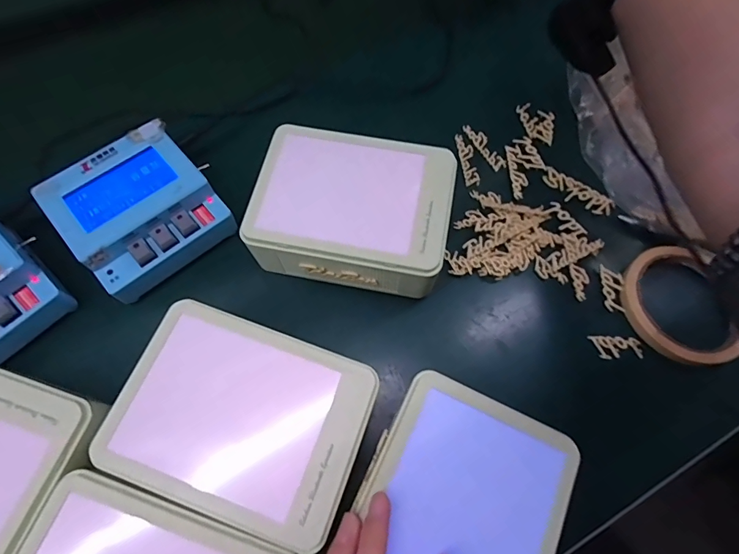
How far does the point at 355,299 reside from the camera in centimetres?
32.5

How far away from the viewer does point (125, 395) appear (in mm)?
241

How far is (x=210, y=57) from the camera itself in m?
0.497

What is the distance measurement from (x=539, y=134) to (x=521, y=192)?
0.072m

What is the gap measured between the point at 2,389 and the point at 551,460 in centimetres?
31.6

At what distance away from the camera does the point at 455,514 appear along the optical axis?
0.735 ft

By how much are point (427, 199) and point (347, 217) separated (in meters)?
0.165

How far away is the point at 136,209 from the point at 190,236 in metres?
0.040

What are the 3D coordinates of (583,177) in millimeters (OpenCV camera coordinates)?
(190, -88, 369)

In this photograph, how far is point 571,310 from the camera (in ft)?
1.104

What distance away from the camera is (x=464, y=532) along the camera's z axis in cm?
22.1

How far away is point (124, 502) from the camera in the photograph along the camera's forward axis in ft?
0.723

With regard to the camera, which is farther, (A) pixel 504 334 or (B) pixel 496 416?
(A) pixel 504 334

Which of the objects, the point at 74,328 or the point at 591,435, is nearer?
the point at 74,328

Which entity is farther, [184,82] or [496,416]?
[184,82]

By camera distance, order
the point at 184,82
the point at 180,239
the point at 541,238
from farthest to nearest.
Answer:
the point at 184,82 → the point at 541,238 → the point at 180,239

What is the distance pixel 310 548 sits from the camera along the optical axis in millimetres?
218

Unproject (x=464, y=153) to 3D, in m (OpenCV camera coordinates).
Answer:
(0.086, -0.112, 0.380)

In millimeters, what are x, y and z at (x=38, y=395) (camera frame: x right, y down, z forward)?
(-189, 68, 239)

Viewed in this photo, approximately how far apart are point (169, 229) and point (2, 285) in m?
0.108

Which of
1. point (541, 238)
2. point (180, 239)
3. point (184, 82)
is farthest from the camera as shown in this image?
point (184, 82)

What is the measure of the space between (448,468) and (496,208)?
213 mm

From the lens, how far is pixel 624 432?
34.3cm
